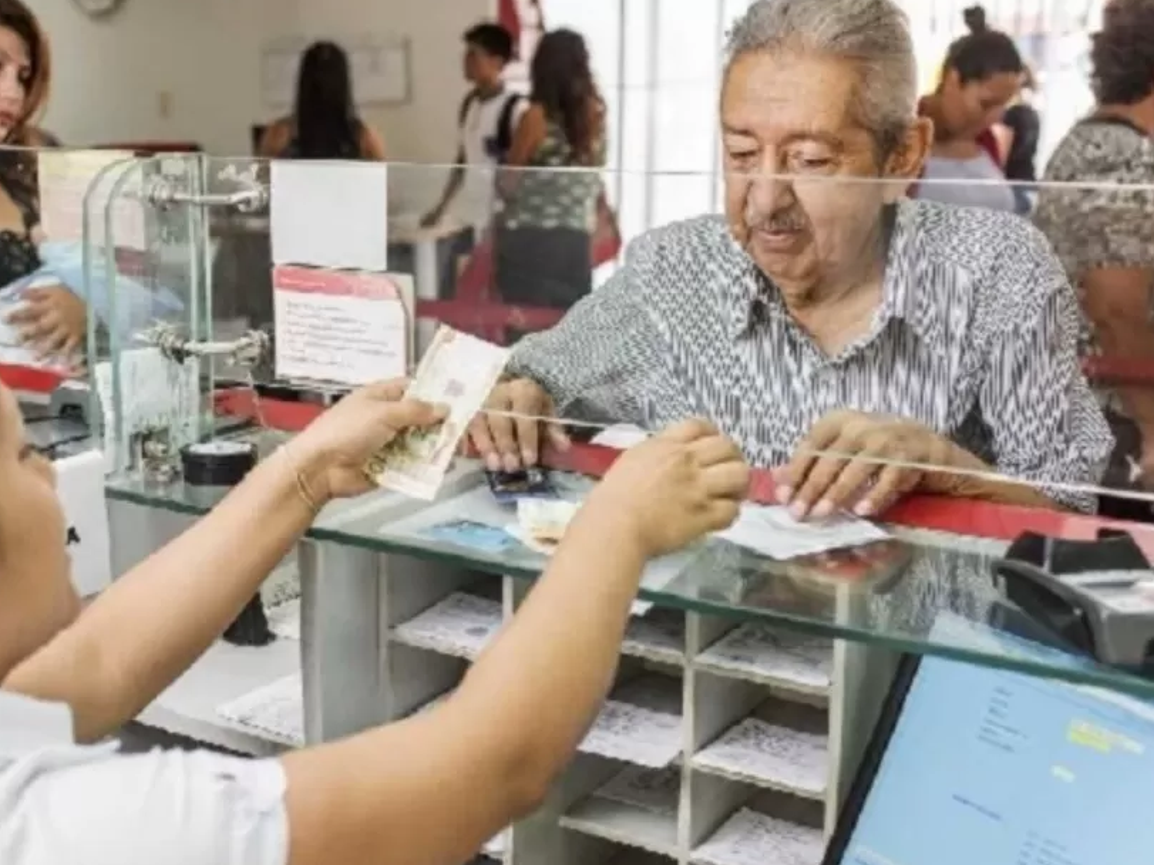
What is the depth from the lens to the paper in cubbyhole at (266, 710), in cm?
138.0
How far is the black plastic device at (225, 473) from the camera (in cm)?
131.7
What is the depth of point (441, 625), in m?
1.276
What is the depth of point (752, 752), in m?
1.159
